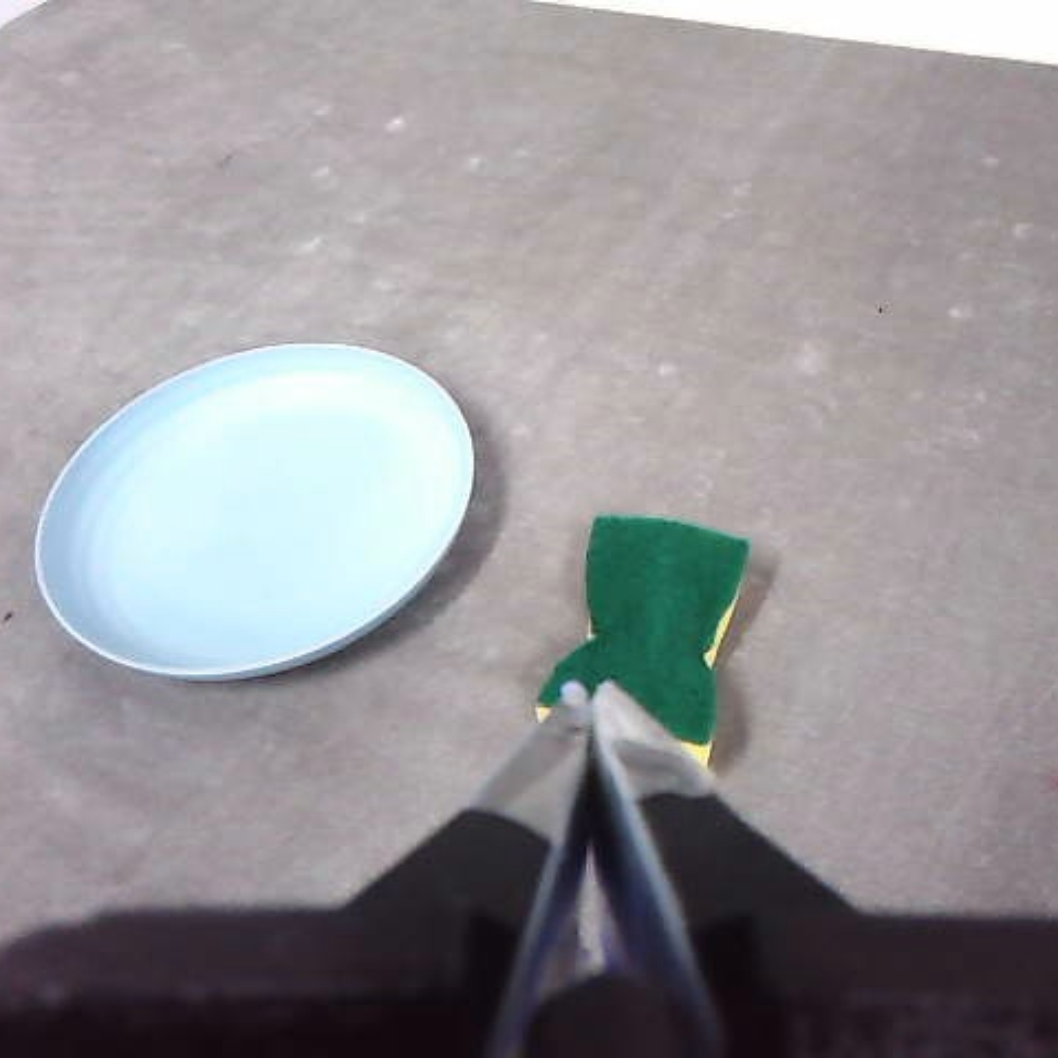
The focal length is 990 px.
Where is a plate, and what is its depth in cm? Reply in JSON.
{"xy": [270, 501], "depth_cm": 48.6}
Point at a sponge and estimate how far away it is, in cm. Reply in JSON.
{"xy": [660, 578], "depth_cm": 40.1}
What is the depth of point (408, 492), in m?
0.483
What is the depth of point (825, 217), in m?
0.602
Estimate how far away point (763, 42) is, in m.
0.743
